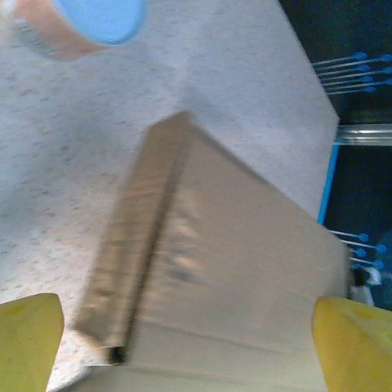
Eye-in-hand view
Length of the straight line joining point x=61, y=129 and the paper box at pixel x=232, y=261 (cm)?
16.8 cm

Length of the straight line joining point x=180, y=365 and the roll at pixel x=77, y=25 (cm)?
21.6 cm

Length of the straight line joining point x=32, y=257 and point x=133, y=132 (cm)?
14.3 cm

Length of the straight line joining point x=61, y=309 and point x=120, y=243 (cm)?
11.6 cm

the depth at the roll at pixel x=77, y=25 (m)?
0.183 m

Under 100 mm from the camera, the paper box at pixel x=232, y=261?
Nope

